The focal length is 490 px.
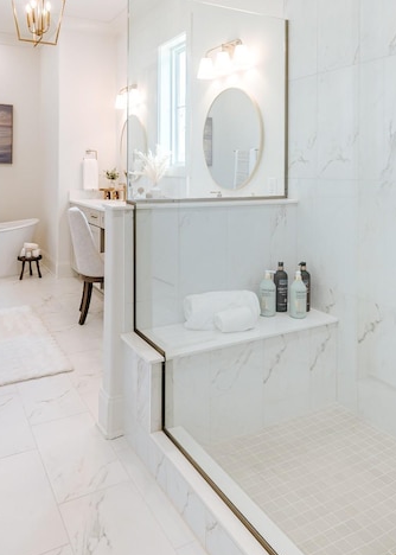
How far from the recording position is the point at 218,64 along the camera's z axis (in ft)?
6.94

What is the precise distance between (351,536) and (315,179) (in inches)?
45.2

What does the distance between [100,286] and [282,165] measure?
101 inches

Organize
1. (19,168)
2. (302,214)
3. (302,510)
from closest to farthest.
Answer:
(302,510)
(302,214)
(19,168)

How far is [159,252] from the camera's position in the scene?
7.11 ft

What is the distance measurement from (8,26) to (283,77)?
460 cm

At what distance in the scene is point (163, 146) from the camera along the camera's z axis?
7.28 ft

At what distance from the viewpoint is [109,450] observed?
2.23 metres

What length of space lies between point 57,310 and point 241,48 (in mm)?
2868

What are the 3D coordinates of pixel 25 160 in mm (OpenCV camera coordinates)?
(-2209, -1512, 6044)

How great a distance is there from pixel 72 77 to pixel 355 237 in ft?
14.2

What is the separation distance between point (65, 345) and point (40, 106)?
3.82 m

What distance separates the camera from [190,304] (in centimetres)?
209

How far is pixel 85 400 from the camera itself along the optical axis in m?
2.66

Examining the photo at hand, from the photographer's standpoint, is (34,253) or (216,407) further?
(34,253)

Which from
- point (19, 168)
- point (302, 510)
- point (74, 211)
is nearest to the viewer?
point (302, 510)

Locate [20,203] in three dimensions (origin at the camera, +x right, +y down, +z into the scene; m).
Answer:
(-2.27, -0.97, 6.14)

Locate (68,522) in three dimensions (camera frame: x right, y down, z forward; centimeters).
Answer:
(-44, 80, 182)

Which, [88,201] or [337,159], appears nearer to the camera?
[337,159]

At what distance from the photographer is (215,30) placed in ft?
6.82

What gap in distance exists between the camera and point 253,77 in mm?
2079

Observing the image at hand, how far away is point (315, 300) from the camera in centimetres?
193
